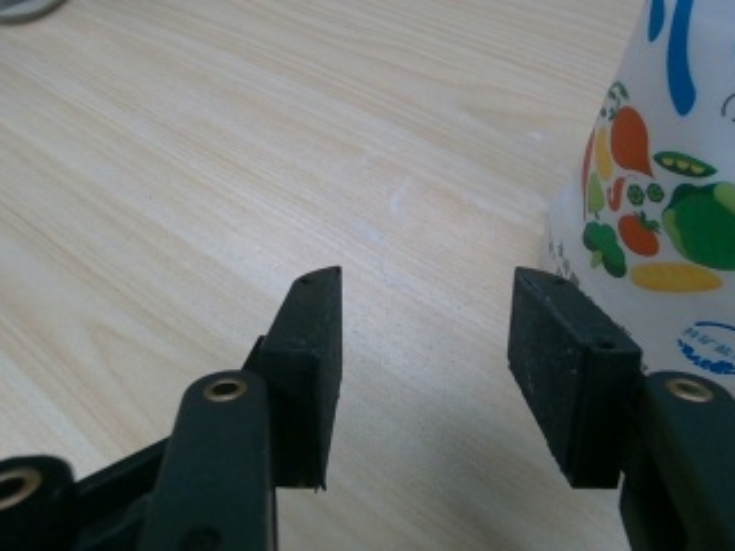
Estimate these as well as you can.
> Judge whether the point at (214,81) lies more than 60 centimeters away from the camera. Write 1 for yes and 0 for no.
0
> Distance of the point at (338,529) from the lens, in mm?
approximately 130 millimeters
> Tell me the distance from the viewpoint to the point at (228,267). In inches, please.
approximately 7.1 inches
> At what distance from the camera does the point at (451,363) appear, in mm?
approximately 157 millimeters
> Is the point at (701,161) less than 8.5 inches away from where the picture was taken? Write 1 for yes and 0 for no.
1
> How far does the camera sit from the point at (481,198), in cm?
approximately 20.0 centimeters
